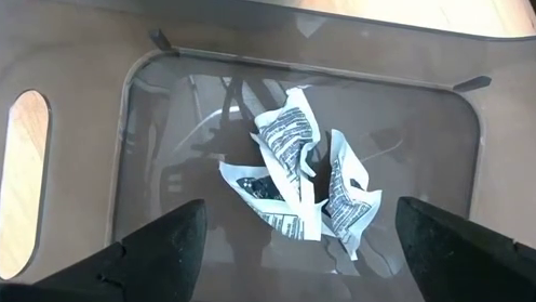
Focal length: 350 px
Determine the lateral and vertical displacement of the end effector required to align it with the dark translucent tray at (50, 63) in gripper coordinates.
left 79mm; up 43mm
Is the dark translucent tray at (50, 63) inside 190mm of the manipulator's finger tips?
yes
